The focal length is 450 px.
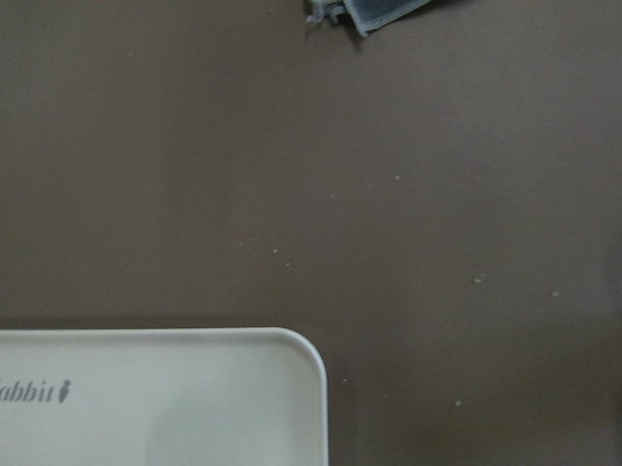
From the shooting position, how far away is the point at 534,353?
0.913 ft

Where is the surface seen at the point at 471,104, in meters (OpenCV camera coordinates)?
(0.106, -0.084, 0.298)

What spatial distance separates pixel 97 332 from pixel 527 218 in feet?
1.00

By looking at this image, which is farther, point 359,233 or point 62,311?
point 62,311

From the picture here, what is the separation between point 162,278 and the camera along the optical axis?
325 millimetres

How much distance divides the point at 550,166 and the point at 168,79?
275mm

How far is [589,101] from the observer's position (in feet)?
0.94

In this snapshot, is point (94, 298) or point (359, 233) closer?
point (359, 233)

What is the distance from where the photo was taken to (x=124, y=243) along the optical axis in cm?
33.3

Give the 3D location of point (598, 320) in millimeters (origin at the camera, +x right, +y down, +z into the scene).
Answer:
(174, 55, 273)

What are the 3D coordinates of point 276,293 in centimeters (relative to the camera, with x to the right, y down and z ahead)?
(-2.5, 4.3, 31.0)

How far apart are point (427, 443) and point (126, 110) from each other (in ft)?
1.04

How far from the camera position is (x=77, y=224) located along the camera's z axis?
13.42 inches

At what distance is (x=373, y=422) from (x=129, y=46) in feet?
1.07

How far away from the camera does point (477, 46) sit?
0.984 feet

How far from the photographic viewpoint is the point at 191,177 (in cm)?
32.8

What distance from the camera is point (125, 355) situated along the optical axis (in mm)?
322

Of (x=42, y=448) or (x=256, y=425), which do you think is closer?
(x=256, y=425)

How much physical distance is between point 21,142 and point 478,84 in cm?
34.7

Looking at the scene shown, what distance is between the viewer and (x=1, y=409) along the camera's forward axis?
0.34 meters

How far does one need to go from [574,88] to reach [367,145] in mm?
136
